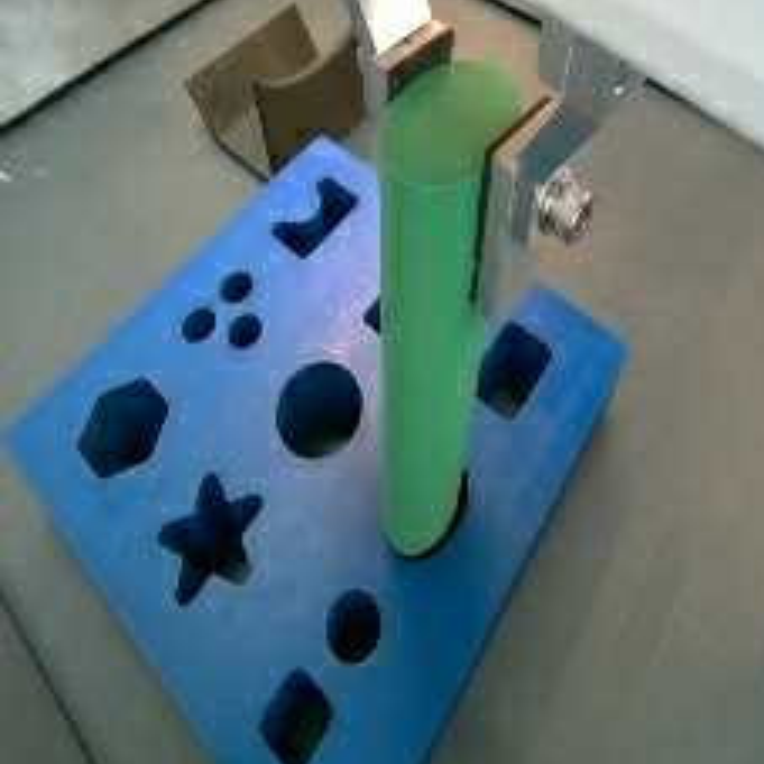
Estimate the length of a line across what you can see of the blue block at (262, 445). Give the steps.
Physical size ≈ 23.0 cm
Endpoints: (108, 340), (503, 609)
Size in the image = sqrt((503 - 108)^2 + (609 - 340)^2) = 478 px
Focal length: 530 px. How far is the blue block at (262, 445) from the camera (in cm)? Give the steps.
Distance from the camera = focal length * physical size / size in the image = 530 * 23.0 / 478 = 25.5 cm
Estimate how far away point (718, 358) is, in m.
0.336
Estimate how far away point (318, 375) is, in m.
0.282
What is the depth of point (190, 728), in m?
0.242
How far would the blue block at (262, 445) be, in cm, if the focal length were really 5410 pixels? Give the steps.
Distance from the camera = focal length * physical size / size in the image = 5410 * 23.0 / 478 = 260.3 cm
